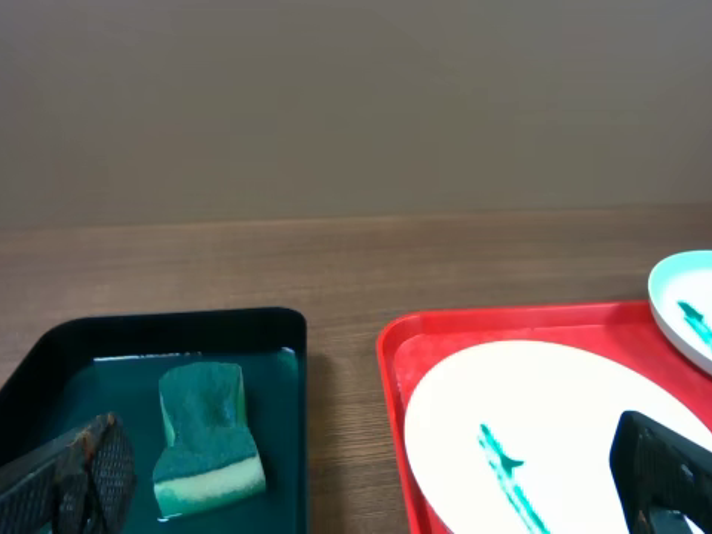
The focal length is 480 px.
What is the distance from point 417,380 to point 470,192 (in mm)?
335

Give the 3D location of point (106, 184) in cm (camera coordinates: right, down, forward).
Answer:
(-28.7, -9.5, 56.3)

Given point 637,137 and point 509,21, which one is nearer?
point 509,21

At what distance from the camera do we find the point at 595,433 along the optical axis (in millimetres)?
303

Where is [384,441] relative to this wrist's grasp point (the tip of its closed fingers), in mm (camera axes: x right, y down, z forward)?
(16, 78, 213)

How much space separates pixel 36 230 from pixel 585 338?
602mm

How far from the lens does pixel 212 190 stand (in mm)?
579

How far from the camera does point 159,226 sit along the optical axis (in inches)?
23.14

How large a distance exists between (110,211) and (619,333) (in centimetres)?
55.8

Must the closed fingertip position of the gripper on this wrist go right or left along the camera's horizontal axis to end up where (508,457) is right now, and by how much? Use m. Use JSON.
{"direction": "right", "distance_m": 0.090}

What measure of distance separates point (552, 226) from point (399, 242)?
0.201m

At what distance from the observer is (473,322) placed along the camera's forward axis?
40.2cm

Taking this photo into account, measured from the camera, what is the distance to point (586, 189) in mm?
633

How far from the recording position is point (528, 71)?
1.801ft

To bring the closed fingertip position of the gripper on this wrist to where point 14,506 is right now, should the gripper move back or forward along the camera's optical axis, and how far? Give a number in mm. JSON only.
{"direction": "back", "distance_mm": 27}

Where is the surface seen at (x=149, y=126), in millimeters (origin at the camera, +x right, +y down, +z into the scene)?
(-227, -154, 536)

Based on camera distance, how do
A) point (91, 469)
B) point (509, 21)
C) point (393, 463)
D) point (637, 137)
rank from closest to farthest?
point (91, 469) < point (393, 463) < point (509, 21) < point (637, 137)

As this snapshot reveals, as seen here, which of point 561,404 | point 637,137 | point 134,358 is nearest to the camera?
point 561,404

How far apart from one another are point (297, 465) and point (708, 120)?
2.174 feet

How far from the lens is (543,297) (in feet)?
1.482

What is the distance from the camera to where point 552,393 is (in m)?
0.331

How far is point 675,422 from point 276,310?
0.275m

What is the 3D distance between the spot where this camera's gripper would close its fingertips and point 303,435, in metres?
0.208

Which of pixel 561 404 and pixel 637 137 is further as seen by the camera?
pixel 637 137

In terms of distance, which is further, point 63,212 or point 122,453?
point 63,212

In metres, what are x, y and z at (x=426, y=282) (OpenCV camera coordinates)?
(0.070, 0.015, 0.476)

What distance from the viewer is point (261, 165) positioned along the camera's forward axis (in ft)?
1.871
